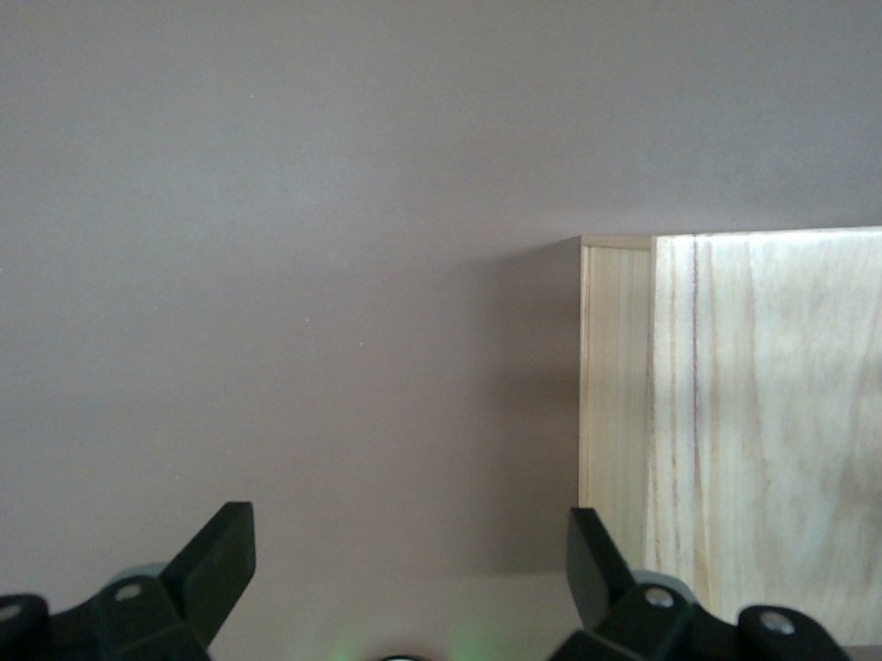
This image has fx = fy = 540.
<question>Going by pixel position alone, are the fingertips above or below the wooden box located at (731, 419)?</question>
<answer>below</answer>
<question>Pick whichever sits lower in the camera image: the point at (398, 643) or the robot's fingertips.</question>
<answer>the point at (398, 643)</answer>
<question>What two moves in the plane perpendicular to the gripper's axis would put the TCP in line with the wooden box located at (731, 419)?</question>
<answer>227 mm right, 22 mm down</answer>
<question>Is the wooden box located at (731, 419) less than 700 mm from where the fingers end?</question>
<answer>yes</answer>
